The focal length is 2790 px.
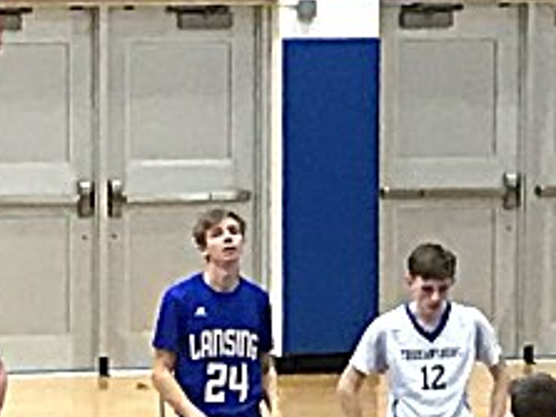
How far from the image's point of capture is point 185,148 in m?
20.3

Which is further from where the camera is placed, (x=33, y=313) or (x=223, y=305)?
(x=33, y=313)

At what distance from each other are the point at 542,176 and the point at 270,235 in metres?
2.13

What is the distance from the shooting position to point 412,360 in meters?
11.5

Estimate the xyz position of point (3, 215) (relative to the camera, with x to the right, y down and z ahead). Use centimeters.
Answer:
(-198, 5, 2020)

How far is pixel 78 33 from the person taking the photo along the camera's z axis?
2010cm

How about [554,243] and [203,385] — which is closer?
[203,385]

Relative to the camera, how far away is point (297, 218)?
2018 centimetres

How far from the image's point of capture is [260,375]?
11794 millimetres

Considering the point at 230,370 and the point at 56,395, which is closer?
the point at 230,370

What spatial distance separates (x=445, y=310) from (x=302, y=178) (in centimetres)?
860

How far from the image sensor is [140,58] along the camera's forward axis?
66.2 ft

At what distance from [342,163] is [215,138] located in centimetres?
96

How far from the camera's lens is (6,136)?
20.1 meters

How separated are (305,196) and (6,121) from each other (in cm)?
222

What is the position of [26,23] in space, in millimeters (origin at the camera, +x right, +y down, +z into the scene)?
(-1799, -1319, 20003)

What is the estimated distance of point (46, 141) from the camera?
20.2 meters

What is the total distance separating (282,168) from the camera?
2012 centimetres

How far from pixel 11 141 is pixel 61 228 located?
28.8 inches

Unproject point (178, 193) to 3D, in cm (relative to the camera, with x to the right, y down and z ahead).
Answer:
(-73, -11, 2037)

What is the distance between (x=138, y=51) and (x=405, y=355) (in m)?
9.01
